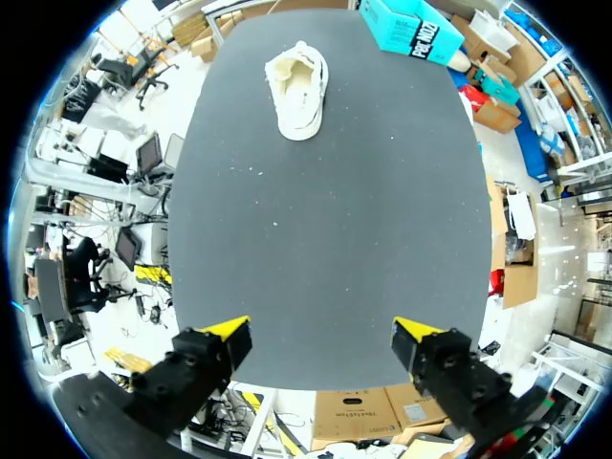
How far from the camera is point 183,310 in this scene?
33.6cm

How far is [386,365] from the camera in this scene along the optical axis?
32.7 centimetres

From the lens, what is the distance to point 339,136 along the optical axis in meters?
0.331

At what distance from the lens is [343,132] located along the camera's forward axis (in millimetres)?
331

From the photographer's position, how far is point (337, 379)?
12.90 inches

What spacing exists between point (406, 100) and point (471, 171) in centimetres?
21.2

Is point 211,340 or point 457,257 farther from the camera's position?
point 457,257

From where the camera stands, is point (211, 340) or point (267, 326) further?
point (267, 326)

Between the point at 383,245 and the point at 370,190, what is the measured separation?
96 millimetres

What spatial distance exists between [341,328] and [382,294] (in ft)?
0.303

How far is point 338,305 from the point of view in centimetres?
32.9

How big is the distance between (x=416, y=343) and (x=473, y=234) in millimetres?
383

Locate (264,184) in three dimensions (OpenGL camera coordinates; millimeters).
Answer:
(-96, 106, -333)

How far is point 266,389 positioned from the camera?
927 millimetres

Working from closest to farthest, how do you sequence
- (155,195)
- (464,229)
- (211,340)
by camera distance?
(211,340)
(464,229)
(155,195)

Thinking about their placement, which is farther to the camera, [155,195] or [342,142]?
[155,195]

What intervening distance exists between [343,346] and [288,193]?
288mm

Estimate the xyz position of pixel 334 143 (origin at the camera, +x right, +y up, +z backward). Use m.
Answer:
(0.027, 0.182, -0.331)

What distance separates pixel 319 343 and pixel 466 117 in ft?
2.044

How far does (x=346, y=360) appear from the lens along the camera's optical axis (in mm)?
328

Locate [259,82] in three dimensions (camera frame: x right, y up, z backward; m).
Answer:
(-0.138, 0.375, -0.338)

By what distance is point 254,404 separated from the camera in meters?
1.020

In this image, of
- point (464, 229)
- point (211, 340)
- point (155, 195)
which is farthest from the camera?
point (155, 195)
